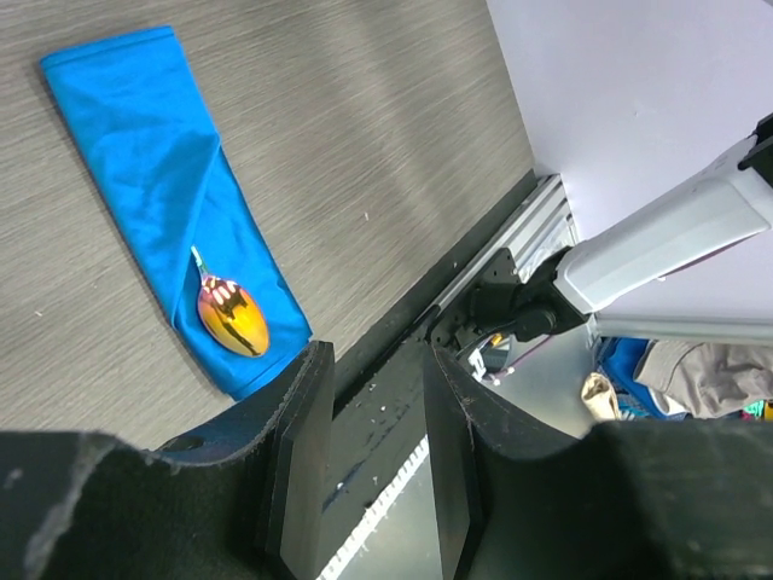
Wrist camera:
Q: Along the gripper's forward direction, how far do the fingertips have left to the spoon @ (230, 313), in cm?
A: The spoon @ (230, 313) is 12.9 centimetres ahead.
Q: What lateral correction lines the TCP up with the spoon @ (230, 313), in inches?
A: That's 4.4 inches to the left.
